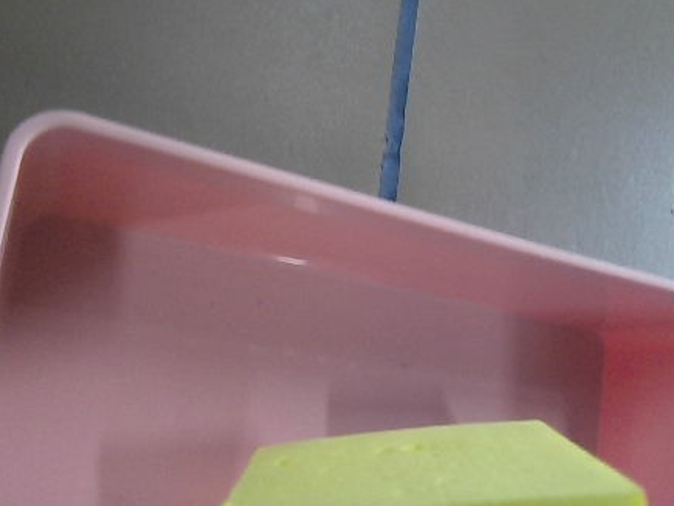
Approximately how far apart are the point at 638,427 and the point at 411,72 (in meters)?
0.22

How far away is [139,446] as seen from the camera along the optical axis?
288mm

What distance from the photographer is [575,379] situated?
15.53 inches

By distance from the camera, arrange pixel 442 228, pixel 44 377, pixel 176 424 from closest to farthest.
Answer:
pixel 442 228 → pixel 44 377 → pixel 176 424

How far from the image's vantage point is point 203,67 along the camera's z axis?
0.32 m

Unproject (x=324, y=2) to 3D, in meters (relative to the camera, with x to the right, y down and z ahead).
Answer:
(-0.006, -0.120, 0.348)

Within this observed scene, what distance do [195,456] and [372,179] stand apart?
150 millimetres

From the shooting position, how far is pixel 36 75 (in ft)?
0.94

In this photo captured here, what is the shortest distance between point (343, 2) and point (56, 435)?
0.759ft

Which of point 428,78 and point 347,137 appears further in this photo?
point 428,78

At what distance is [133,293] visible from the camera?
0.29 meters

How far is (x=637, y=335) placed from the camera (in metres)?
0.38

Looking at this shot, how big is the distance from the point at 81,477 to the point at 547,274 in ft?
0.64

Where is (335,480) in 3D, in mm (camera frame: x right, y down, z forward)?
(0, 41, 130)

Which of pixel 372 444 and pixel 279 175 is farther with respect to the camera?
pixel 279 175

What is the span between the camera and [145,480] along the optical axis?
287 millimetres

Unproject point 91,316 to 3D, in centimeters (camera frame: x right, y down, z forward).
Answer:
(-9.5, 2.5, 28.4)

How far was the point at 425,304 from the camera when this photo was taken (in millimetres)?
354

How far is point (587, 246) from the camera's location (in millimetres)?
412

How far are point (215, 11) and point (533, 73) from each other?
184 mm

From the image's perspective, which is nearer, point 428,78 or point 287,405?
point 287,405

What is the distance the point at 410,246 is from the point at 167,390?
11.5cm

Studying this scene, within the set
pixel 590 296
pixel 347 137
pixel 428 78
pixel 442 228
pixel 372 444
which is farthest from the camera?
pixel 428 78
